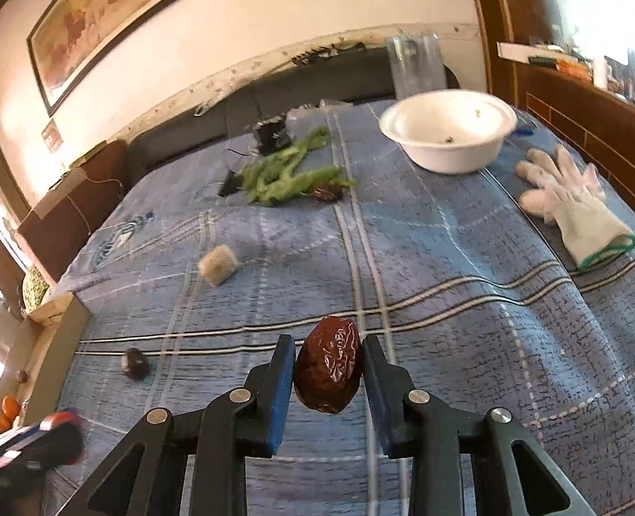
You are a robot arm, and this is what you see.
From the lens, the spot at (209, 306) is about 21 centimetres away.
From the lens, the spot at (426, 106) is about 29 centimetres away.
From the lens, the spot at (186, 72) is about 121 centimetres away.
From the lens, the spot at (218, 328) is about 19 centimetres away.
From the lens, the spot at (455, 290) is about 14 centimetres away.
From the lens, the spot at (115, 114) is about 137 centimetres away.
